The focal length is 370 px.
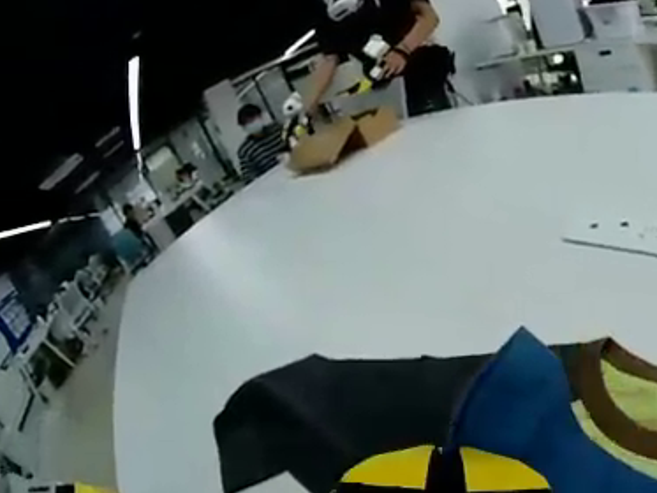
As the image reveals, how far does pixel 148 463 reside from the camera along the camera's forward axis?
1.209 ft

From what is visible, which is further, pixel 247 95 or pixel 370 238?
pixel 247 95

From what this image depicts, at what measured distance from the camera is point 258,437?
31.4cm

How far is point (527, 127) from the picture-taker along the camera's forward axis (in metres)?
0.647

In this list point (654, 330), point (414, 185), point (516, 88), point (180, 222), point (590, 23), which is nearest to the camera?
point (654, 330)

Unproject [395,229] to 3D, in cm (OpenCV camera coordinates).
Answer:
(9.6, -2.4, 53.3)

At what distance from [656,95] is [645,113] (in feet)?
0.443

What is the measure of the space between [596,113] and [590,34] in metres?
1.630

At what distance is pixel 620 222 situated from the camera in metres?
0.291

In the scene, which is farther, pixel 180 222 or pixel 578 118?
pixel 180 222

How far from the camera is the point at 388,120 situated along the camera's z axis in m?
1.119

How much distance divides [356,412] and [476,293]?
0.157 meters

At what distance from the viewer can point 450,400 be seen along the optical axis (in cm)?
24.1

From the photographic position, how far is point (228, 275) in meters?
0.759

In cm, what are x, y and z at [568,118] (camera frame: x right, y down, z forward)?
(45.5, -27.0, 60.0)

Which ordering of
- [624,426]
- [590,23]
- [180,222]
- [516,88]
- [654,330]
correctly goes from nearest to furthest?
[624,426] → [654,330] → [590,23] → [516,88] → [180,222]

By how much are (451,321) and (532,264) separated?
3.86 inches

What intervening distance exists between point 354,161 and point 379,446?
2.896 feet

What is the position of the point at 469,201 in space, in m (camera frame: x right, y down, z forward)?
(0.194, -0.065, 0.493)

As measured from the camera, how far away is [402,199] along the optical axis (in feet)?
2.022

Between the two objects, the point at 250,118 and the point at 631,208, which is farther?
the point at 250,118

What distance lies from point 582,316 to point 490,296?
0.091m

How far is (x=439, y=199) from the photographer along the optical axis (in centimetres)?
54.5
